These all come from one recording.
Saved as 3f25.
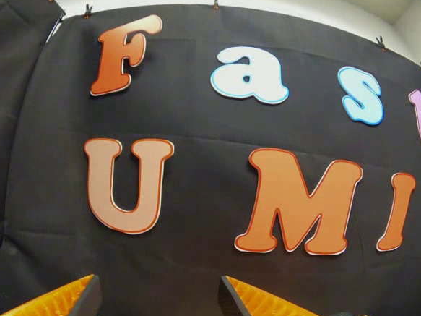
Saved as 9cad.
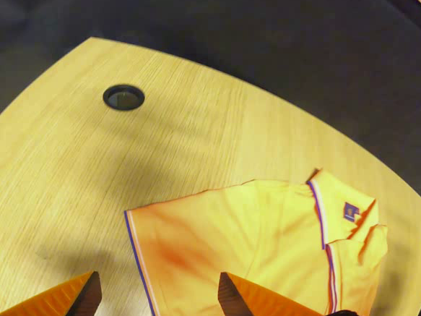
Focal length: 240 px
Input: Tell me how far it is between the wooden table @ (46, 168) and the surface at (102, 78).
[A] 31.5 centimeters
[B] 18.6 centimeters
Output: B
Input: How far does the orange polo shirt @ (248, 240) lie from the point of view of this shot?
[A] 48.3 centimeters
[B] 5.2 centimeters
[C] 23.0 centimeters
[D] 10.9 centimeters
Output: C
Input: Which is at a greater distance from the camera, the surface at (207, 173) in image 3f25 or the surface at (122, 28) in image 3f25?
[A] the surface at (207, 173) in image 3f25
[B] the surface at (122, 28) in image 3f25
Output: B
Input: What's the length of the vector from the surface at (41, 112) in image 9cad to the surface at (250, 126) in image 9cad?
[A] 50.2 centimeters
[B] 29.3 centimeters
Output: B
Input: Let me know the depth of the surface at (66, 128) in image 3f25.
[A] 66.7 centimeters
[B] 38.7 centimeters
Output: A
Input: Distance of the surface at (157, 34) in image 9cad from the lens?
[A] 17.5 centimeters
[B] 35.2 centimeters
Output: B
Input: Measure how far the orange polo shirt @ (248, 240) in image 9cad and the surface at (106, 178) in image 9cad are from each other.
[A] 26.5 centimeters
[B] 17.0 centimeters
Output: B
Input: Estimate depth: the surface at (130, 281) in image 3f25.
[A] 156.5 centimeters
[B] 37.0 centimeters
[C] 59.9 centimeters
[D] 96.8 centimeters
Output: C
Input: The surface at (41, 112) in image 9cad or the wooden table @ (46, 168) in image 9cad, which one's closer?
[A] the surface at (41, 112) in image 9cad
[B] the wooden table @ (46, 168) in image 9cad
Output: B
